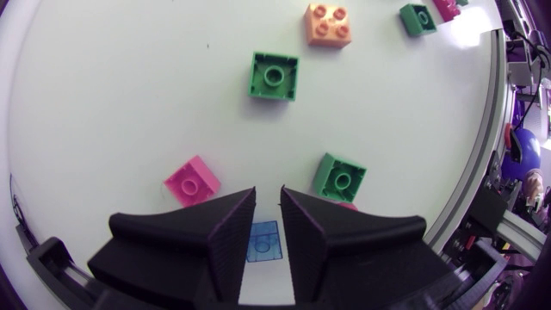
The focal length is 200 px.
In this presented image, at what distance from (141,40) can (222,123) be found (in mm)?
109

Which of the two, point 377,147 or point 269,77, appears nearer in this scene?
point 269,77

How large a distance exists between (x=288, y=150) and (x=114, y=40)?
0.639ft

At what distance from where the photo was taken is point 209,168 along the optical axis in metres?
0.150

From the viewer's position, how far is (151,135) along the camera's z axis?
0.472 feet

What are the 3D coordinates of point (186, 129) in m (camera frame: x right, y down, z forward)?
(-0.062, -0.008, 0.144)

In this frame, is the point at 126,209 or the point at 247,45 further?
the point at 126,209

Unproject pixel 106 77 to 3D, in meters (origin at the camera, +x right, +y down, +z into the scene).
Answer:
(-0.153, -0.060, 0.133)

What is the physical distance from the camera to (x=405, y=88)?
0.143 m

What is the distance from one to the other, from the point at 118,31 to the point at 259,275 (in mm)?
286

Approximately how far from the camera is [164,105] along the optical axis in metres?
0.140

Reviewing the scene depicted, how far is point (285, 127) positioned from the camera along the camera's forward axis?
146mm

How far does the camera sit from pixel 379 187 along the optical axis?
15.7 centimetres

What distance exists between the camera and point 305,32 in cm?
13.4

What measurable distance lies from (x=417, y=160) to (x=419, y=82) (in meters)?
0.079

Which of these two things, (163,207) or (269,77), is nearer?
(269,77)

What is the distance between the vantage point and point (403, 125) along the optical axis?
148 mm

